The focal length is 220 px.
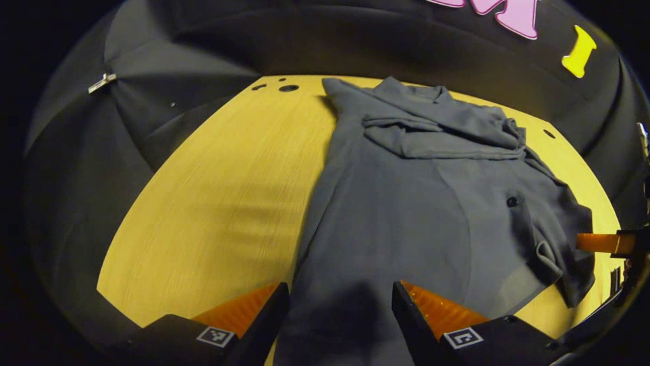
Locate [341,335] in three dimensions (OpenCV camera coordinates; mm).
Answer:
(10, 138, 132)

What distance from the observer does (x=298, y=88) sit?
0.518m

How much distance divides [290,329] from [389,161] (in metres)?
0.245

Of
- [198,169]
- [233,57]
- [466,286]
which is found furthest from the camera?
[233,57]

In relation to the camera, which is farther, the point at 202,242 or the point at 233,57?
the point at 233,57

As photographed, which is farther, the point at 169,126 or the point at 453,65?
the point at 169,126

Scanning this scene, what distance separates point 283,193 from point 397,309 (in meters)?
0.187

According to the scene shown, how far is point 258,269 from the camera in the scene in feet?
0.603

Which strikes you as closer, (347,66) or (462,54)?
(462,54)

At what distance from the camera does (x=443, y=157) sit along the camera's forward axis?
0.272 m

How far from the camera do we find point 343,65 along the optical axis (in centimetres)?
54.8

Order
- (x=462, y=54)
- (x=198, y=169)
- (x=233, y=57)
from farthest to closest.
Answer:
(x=233, y=57) > (x=462, y=54) > (x=198, y=169)

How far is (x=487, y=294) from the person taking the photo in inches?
5.26

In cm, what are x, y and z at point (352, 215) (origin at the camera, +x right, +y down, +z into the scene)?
(2.8, 3.7, 21.7)

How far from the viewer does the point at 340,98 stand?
37.7cm

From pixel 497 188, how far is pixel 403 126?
18.3cm

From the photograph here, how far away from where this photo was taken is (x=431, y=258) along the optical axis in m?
0.173

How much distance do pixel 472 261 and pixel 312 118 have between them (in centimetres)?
35.8

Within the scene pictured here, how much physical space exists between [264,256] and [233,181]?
0.130 meters

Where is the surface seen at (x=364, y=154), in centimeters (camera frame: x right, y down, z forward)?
(5.3, -4.5, 28.9)

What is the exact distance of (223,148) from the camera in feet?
1.094

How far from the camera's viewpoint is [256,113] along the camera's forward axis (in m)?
0.423

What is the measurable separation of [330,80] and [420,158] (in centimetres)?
27.4
